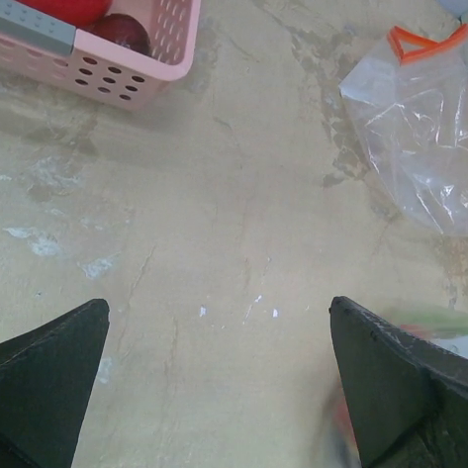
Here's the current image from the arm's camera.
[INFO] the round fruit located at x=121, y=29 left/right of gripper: left
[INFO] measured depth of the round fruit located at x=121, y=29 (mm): 248
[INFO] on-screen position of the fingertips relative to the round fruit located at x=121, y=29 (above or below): below
